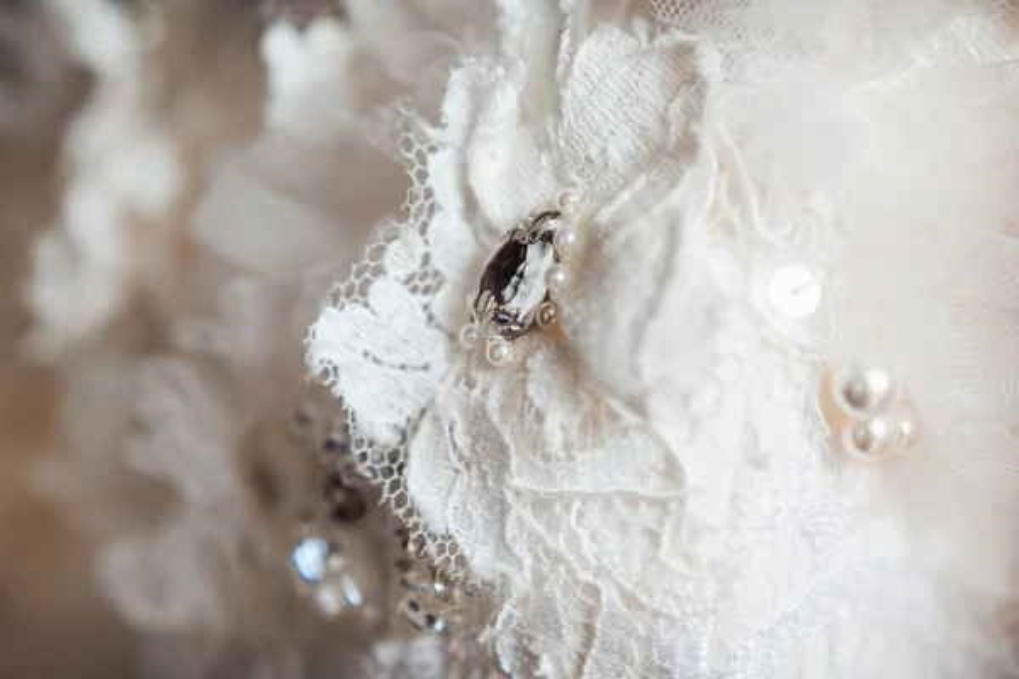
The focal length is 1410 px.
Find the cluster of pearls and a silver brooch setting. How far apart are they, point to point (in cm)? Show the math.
Cluster of pearls: at (547, 279), depth ≈ 11.4 cm
Silver brooch setting: at (522, 282), depth ≈ 11.6 cm
Gap in the image plane ≈ 0.2 cm
Depth gap = 11.6 − 11.4 = 0.2 cm
Distance = √(gap in the image plane² + depth gap²) = √(0.2² + 0.2²) = 0.3 cm
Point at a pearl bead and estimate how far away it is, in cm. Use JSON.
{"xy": [865, 391], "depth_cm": 11.5}
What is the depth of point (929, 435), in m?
0.118
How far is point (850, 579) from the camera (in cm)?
12.1
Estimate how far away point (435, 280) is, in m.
0.125
